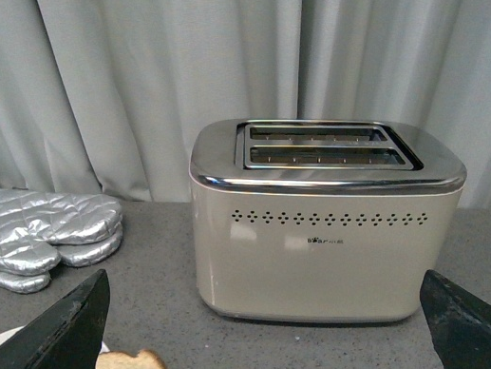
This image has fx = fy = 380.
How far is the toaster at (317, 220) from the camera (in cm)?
34.3
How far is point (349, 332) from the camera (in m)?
0.400
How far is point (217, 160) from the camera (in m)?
0.345
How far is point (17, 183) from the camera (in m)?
0.636
